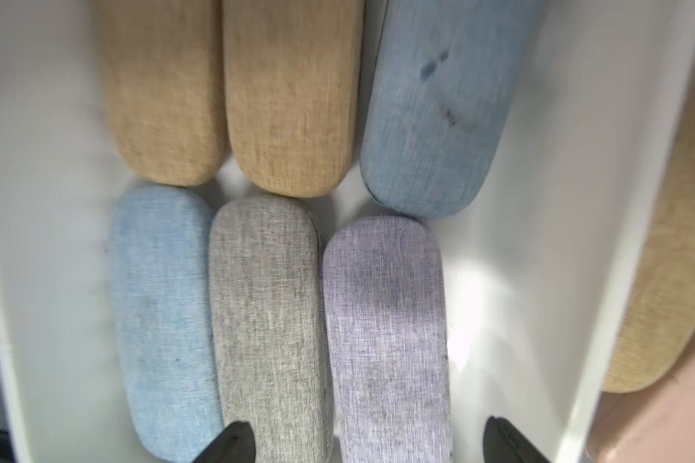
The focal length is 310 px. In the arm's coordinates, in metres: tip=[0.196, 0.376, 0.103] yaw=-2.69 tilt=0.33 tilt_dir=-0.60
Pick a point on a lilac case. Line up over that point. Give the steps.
Lilac case: at (388, 357)
Where the gripper would land: (391, 350)
Offset right in the image: about -0.002 m
Offset up in the image: about -0.004 m
Image right, in the arm's axes = (cos(yaw), sin(yaw)) = (cos(-2.69), sin(-2.69)) = (-0.900, -0.436)
Image up, in the arm's axes = (-sin(yaw), cos(yaw)) = (0.436, -0.900)
Move = offset right * image right + offset up * image up = -0.002 * (-0.900, -0.436) + (-0.004) * (0.436, -0.900) = (0.000, 0.004) m
New position = tip + move = (0.196, 0.376) + (0.000, 0.004) = (0.196, 0.380) m
Length of the move = sqrt(0.000^2 + 0.004^2) = 0.004 m
Already lined up (within 0.02 m)? 0.004 < 0.02, so yes
